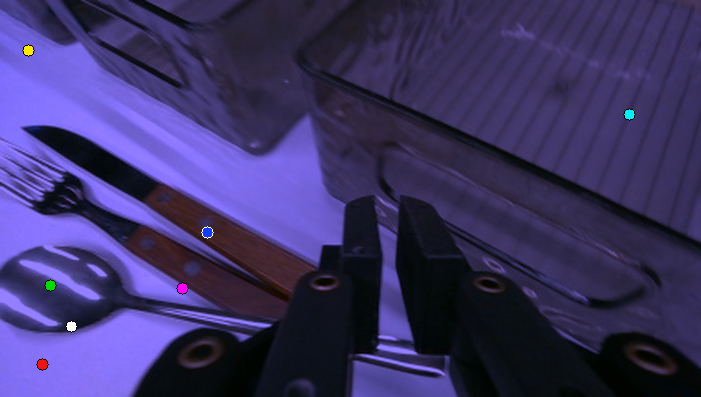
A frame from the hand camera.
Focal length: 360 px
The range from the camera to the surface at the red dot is 5.7 inches.
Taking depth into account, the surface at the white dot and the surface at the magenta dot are 1.8 inches apart.
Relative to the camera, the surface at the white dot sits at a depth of 5.8 inches.
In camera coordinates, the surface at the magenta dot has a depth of 6.1 inches.
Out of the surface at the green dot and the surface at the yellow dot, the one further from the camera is the surface at the yellow dot.
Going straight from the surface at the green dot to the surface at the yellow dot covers 7.9 inches.
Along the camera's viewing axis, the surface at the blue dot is 6.2 inches out.
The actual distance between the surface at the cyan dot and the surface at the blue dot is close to 8.7 inches.
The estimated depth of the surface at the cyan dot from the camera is 7.4 inches.
